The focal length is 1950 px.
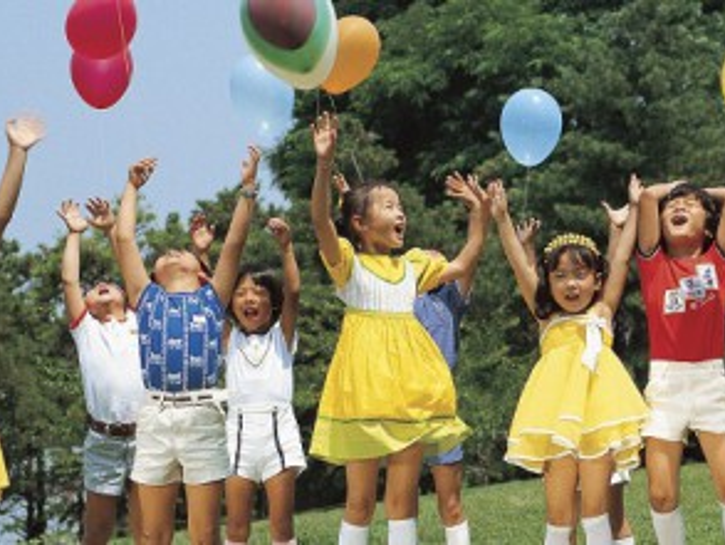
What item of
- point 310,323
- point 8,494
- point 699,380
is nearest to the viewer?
point 699,380

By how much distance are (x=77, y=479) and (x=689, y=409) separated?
85.8ft

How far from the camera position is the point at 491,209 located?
8.89 m

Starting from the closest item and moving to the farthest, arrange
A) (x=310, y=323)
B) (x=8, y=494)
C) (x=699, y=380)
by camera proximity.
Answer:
1. (x=699, y=380)
2. (x=310, y=323)
3. (x=8, y=494)

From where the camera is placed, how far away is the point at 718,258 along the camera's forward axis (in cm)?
882

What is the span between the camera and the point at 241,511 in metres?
9.58

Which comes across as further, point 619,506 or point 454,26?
point 454,26

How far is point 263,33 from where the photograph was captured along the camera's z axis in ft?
27.7

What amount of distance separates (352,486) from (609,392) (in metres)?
1.22

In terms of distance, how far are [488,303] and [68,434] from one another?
282 inches

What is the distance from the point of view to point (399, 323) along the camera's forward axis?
347 inches

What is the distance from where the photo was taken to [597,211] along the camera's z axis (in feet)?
97.8

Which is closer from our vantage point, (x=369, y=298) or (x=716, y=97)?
(x=369, y=298)

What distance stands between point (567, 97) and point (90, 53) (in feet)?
72.0

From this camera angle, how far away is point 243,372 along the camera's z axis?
970 cm

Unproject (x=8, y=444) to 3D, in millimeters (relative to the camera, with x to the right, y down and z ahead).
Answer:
(-5798, 2833, 32815)

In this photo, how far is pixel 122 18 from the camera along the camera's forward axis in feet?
33.1

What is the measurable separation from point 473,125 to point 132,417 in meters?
26.0

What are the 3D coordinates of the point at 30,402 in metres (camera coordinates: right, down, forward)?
(-5.27, 2.08, 31.79)

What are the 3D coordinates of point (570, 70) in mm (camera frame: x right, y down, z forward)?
(3410, -3322, 31913)

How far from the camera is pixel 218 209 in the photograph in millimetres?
32540

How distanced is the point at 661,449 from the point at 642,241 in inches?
40.1

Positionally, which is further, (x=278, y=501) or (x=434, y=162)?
(x=434, y=162)
